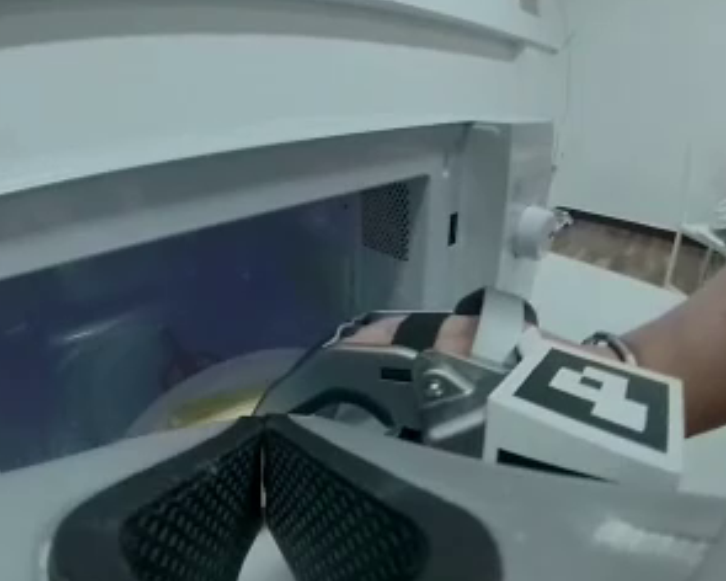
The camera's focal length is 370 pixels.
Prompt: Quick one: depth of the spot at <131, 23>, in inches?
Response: about 32.6in

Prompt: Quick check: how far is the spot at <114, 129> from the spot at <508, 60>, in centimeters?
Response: about 264.3cm

